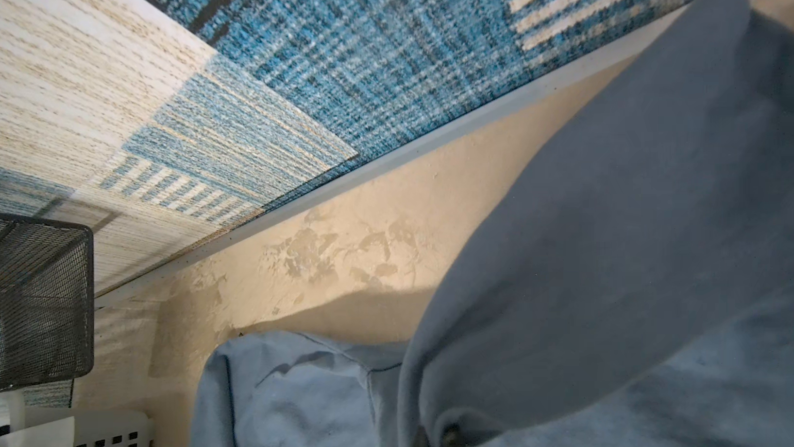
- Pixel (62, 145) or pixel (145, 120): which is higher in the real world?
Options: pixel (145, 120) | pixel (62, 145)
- pixel (62, 145)
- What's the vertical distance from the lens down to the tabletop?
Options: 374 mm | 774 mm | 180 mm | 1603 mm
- 180 mm
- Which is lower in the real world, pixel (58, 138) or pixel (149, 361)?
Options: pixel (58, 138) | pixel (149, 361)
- pixel (149, 361)
